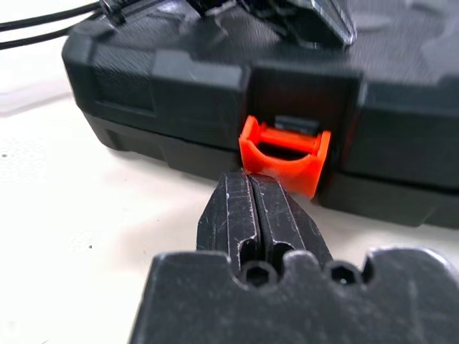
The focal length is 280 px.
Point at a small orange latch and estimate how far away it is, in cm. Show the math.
Position in the image: (298, 175)
Edge pixels: (239, 140), (323, 165)
Size in the image = sqrt((323 - 239)^2 + (165 - 140)^2) = 88 px
True size ≈ 2.9 cm
Depth = focal length * true size / size in the image = 280 * 2.9 / 88 = 9.2 cm
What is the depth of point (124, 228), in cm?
11.7
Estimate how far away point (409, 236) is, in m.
0.112
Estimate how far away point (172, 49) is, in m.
0.110
